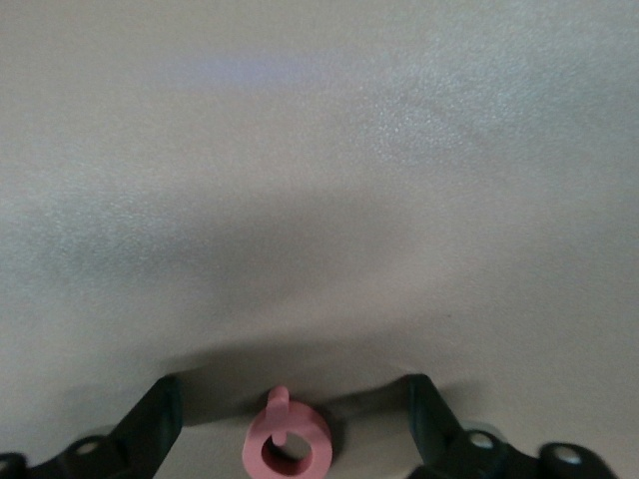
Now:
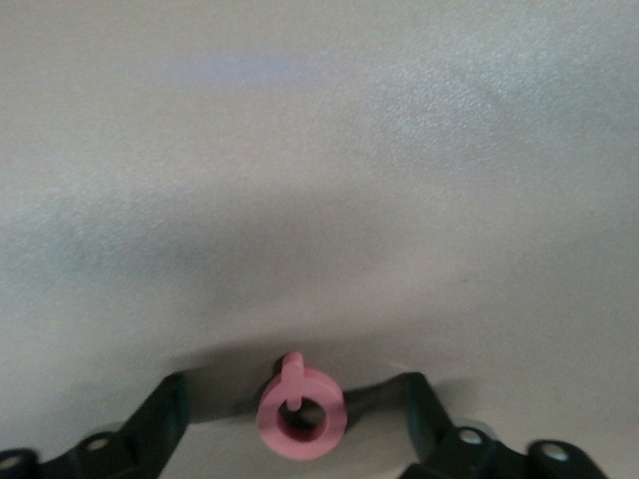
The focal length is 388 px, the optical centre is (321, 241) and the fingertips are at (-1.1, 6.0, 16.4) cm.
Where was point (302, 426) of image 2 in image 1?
[288, 460]
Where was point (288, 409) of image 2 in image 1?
[273, 444]
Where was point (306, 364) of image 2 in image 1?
[291, 399]
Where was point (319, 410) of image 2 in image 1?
[305, 444]
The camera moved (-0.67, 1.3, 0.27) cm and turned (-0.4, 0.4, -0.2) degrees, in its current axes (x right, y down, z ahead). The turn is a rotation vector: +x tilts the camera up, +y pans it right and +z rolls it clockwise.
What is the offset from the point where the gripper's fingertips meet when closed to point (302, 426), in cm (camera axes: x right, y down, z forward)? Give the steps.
In image 1: (288, 460)
Lens distortion: small
Corrected for the turn = (288, 460) rotated by (0.4, -0.4, 0.2) degrees = (285, 456)
Parallax in y = 456 - 426 = 30 px
Pixels from centre = 456 - 241 = 215 px
Depth = (focal length * move down - pixels from centre * move ahead) / parallax = (388 * 1.3 - 215 * 0.27) / 30 = (504.4 - 58.05) / 30 = 446.35 / 30 = 14.9 cm
Right of the camera = (x - centre x) * depth / focal length = (302 - 321) * 14.9 / 388 = -0.7 cm
Down from the camera = (y - centre y) * depth / focal length = (426 - 241) * 14.9 / 388 = 7.1 cm
From the fingertips = (right, down, depth) - fingertips = (-0.7, 7.1, 14.9) - (-1.1, 6.0, 16.4) = (0.4, 1.1, -1.5) cm
Would closing now pinch that exact spot? maybe
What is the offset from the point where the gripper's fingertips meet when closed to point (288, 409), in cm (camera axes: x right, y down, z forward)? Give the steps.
In image 1: (273, 444)
Lens distortion: small
Corrected for the turn = (273, 444) rotated by (0.4, -0.4, 0.2) degrees = (270, 441)
Parallax in y = 441 - 409 = 32 px
Pixels from centre = 441 - 241 = 200 px
Depth = (focal length * move down - pixels from centre * move ahead) / parallax = (388 * 1.3 - 200 * 0.27) / 32 = (504.4 - 54) / 32 = 450.4 / 32 = 14.1 cm
Right of the camera = (x - centre x) * depth / focal length = (288 - 321) * 14.1 / 388 = -1.2 cm
Down from the camera = (y - centre y) * depth / focal length = (409 - 241) * 14.1 / 388 = 6.1 cm
From the fingertips = (right, down, depth) - fingertips = (-1.2, 6.1, 14.1) - (-1.1, 6.0, 16.4) = (-0.1, 0.1, -2.3) cm
Would closing now pinch that exact spot? yes
